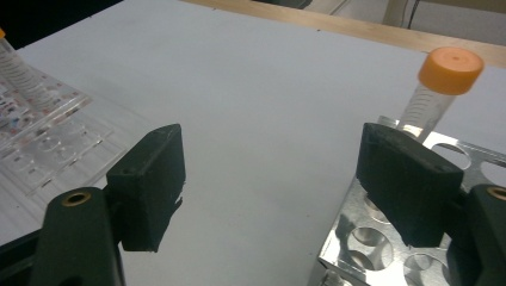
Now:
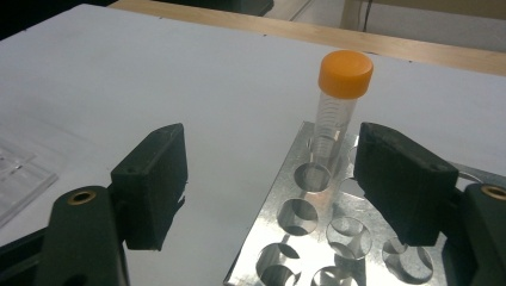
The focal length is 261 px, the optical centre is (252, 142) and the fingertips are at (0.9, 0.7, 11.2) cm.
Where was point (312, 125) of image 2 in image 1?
[390, 120]
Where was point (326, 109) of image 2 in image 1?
[415, 104]
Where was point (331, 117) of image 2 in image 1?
[418, 113]
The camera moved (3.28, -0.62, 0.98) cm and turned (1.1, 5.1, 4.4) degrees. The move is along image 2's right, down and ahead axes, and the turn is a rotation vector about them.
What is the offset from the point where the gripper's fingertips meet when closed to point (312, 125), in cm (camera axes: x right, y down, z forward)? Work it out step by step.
Match in image 1: (390, 120)
Lens distortion: small
Without the rotation = (390, 120) rotated by (-1.1, -5.1, -4.4) degrees = (360, 117)
Disparity in x = 360 - 312 = 48 px
Pixels from centre = 360 - 252 = 108 px
Depth = (focal length * move right - pixels from centre * move ahead) / disparity = (261 * 3.28 - 108 * 0.98) / 48 = (856.08 - 105.84) / 48 = 750.24 / 48 = 15.6 cm
Right of the camera = (x - centre x) * depth / focal length = (312 - 252) * 15.6 / 261 = 3.6 cm
Down from the camera = (y - centre y) * depth / focal length = (125 - 142) * 15.6 / 261 = -1.0 cm
From the fingertips = (right, down, depth) - fingertips = (3.6, -1.0, 15.6) - (0.9, 0.7, 11.2) = (2.7, -1.7, 4.4) cm
If I closed now, would that point be between the fingertips? no
